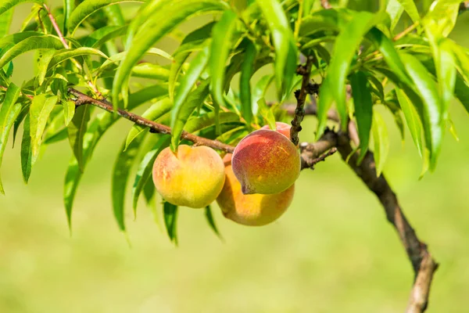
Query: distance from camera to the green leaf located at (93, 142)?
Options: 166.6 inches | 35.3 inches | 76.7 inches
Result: 35.3 inches
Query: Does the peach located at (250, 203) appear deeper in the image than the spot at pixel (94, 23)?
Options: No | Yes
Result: No
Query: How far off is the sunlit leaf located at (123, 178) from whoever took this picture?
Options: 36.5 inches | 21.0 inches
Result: 36.5 inches
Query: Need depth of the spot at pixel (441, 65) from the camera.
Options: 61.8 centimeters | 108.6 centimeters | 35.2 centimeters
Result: 61.8 centimeters
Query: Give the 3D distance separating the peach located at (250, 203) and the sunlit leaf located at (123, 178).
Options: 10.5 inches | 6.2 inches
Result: 6.2 inches
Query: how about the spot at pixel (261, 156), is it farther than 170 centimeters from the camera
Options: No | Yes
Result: No
